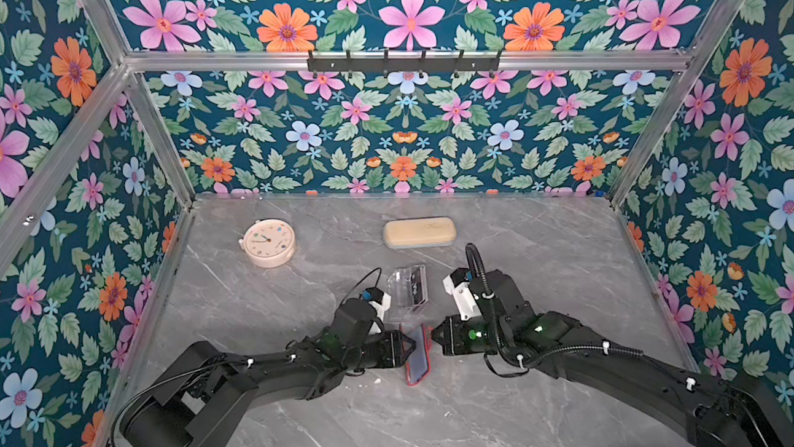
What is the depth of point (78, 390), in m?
0.857
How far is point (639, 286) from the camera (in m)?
1.049
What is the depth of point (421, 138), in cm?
113.2
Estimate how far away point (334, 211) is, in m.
1.207
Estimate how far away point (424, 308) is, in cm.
96.3
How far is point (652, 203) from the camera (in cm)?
112.1
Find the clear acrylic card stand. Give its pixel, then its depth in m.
(411, 283), 0.998 m
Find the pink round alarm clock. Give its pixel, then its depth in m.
(270, 242), 1.106 m
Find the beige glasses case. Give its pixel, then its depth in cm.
(399, 232), 110.3 cm
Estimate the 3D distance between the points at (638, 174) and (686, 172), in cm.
17.7
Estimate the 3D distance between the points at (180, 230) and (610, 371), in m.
1.092
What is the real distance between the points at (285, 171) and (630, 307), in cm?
90.7
